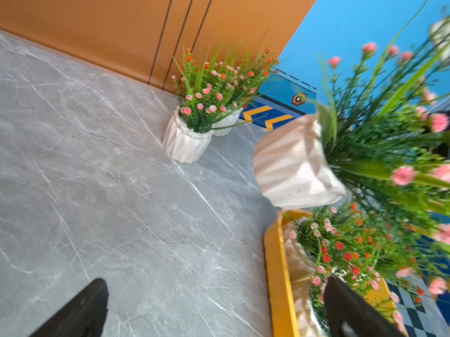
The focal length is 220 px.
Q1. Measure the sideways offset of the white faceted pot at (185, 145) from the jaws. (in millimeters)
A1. Close to 60 mm to the left.

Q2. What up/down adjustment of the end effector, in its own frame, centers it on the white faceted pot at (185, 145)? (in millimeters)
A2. The up/down move of the end effector in its own frame that lines it up with the white faceted pot at (185, 145) is 75 mm down.

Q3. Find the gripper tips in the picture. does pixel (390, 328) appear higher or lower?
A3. Pixel (390, 328) is lower in the picture.

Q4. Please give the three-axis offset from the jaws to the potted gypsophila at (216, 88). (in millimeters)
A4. Shift 2 mm to the left, 23 mm up and 323 mm forward.

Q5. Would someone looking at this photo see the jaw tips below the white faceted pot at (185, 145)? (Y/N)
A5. Y.

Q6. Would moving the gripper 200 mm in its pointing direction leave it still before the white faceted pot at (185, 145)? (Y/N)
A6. Y.

